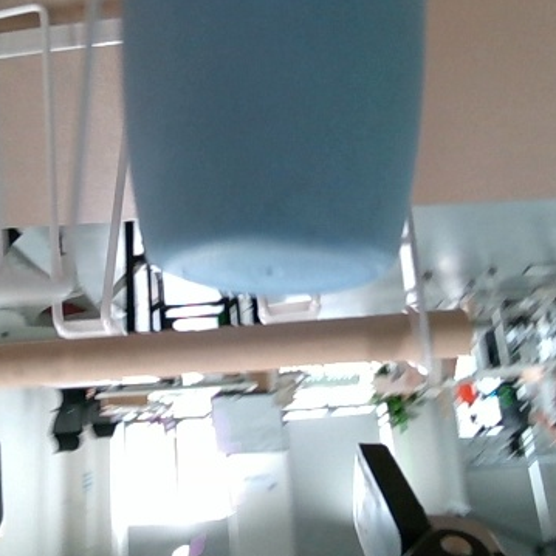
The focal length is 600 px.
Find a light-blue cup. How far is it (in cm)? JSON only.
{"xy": [270, 65], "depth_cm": 12.9}
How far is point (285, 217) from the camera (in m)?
0.130
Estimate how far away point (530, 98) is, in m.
0.395
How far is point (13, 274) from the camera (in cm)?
24.0
